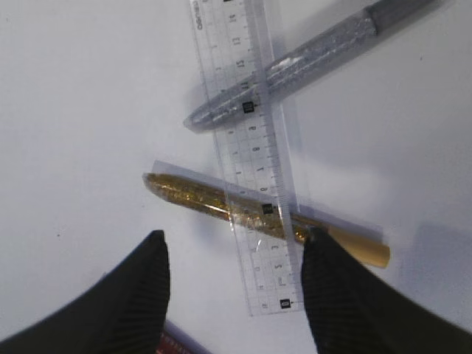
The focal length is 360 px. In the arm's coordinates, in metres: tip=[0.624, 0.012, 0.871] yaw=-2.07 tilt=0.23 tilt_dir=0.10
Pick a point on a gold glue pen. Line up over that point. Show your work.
Gold glue pen: pixel (200, 198)
Where the gripper would land: (249, 181)
Gap right in the image ~ -0.025 m
Gap up in the image ~ -0.008 m
Image right, in the arm's axes = (cos(yaw), sin(yaw)) = (cos(-2.07), sin(-2.07)) = (-0.479, -0.878)
Image up, in the arm's axes = (-sin(yaw), cos(yaw)) = (0.878, -0.479)
Move = gap right * image right + gap up * image up = -0.025 * (-0.479, -0.878) + (-0.008) * (0.878, -0.479) = (0.005, 0.026) m
Target = tip + move = (0.624, 0.012) + (0.005, 0.026) = (0.629, 0.038) m
Length of the move = sqrt(0.005**2 + 0.026**2) = 0.026 m
Lined up to begin with (within 0.02 m)? 0.026 >= 0.02, so no
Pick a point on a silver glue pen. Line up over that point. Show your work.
Silver glue pen: pixel (310, 62)
Where the gripper would land: (249, 181)
Gap right in the image ~ 0.027 m
Gap up in the image ~ 0.060 m
Image right, in the arm's axes = (cos(yaw), sin(yaw)) = (cos(-2.07), sin(-2.07)) = (-0.479, -0.878)
Image up, in the arm's axes = (-sin(yaw), cos(yaw)) = (0.878, -0.479)
Move = gap right * image right + gap up * image up = 0.027 * (-0.479, -0.878) + 0.060 * (0.878, -0.479) = (0.040, -0.052) m
Target = tip + move = (0.624, 0.012) + (0.040, -0.052) = (0.664, -0.040) m
Length of the move = sqrt(0.040**2 + (-0.052)**2) = 0.066 m
Lined up to begin with (within 0.02 m)? 0.066 >= 0.02, so no
